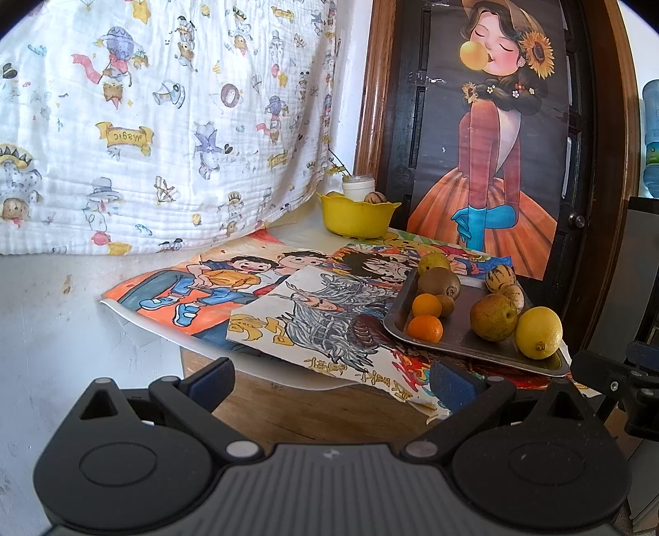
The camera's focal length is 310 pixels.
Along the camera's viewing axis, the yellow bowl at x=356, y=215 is 0.695 m out.
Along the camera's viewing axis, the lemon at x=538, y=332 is 0.248 m out.
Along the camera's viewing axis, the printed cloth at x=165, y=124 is 0.260 m out.
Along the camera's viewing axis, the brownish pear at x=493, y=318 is 0.280 m out.
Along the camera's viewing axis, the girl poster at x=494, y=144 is 0.901 m out.
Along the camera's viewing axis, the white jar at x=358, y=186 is 0.700 m out.
